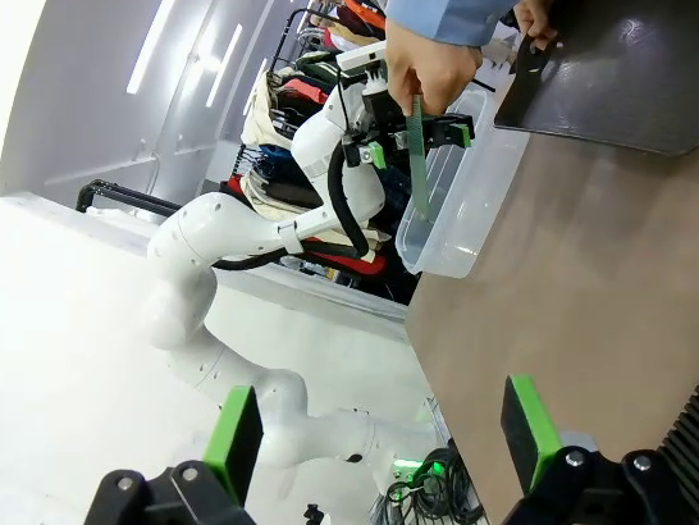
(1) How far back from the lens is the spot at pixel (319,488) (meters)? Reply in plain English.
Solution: The camera sees the spot at pixel (319,488) at a depth of 2.20 m.
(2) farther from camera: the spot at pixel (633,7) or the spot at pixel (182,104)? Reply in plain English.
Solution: Looking at the spot at pixel (633,7) and the spot at pixel (182,104), the one further back is the spot at pixel (182,104).
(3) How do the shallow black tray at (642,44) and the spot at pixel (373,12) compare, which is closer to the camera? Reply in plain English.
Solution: Checking the shallow black tray at (642,44) against the spot at pixel (373,12), the one with less depth is the shallow black tray at (642,44).
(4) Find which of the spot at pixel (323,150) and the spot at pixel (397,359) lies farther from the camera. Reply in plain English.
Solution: In terms of distance to the camera, between the spot at pixel (323,150) and the spot at pixel (397,359) the larger belongs to the spot at pixel (397,359).
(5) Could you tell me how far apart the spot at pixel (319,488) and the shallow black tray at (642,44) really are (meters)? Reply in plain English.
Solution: Between the spot at pixel (319,488) and the shallow black tray at (642,44), the distance is 2.34 m.
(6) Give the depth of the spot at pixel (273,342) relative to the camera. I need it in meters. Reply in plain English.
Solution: The spot at pixel (273,342) appears at a camera distance of 2.04 m.
